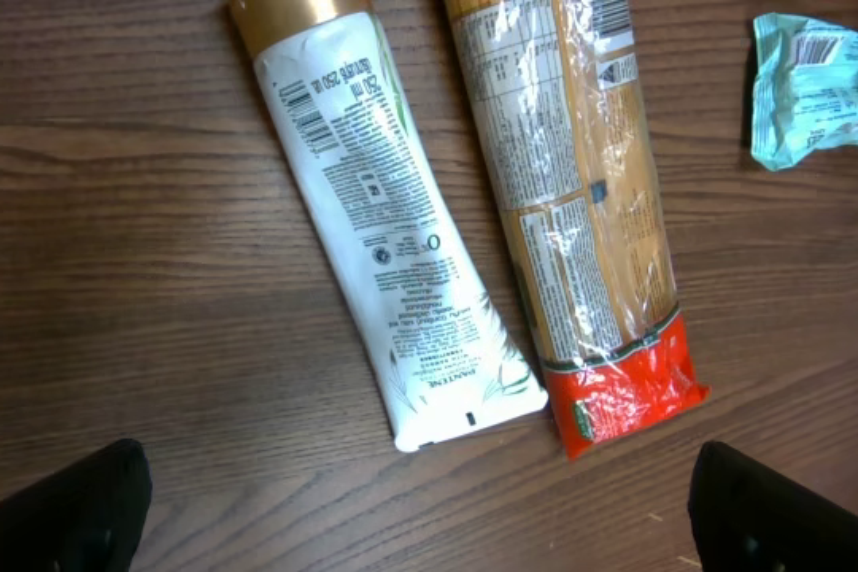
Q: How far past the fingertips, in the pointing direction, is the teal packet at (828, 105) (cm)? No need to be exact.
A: 22 cm more.
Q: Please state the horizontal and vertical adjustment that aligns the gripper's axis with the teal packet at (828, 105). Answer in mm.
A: You'd move 228 mm to the right and 39 mm up.
